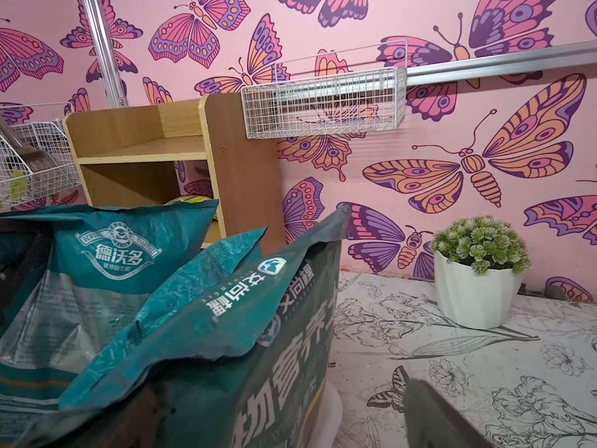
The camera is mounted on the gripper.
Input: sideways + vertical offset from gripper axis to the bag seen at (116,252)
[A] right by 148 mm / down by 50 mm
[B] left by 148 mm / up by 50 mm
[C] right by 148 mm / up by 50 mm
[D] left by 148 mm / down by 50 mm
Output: D
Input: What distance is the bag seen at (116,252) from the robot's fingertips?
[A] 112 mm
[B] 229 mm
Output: B
